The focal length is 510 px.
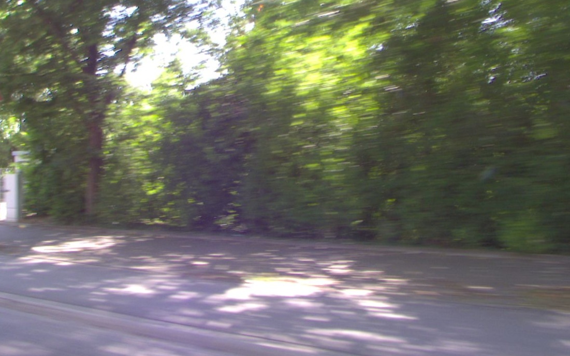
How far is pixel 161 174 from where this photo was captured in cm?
1220

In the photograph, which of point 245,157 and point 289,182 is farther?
point 245,157

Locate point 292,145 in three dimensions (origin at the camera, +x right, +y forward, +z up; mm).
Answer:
(121, 10719, 649)

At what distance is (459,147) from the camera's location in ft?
31.4

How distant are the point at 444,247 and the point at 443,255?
0.64m

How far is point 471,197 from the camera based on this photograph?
31.5 feet

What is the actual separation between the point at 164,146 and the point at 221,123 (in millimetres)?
1557

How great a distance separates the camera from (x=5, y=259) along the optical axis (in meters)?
8.26

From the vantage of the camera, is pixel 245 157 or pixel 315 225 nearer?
pixel 315 225

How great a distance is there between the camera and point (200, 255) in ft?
30.6

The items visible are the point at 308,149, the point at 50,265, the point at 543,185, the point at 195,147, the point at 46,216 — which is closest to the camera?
the point at 50,265

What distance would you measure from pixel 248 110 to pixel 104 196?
15.5ft

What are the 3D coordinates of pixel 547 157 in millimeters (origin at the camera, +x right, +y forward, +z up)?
(4213, 9019, 329)

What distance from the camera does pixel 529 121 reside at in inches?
369

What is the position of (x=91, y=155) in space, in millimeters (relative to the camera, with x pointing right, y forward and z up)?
(-5260, 13255, 593)

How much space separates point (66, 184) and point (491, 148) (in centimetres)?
1056

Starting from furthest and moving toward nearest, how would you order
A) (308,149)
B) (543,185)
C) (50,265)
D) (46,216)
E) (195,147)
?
(46,216) → (195,147) → (308,149) → (543,185) → (50,265)

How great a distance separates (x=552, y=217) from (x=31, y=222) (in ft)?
42.0

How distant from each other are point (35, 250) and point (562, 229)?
9.40 m

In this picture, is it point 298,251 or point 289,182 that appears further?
point 289,182

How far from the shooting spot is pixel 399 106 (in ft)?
32.2

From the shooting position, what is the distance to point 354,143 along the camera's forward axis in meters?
10.4

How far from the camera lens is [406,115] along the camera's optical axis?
9689 mm
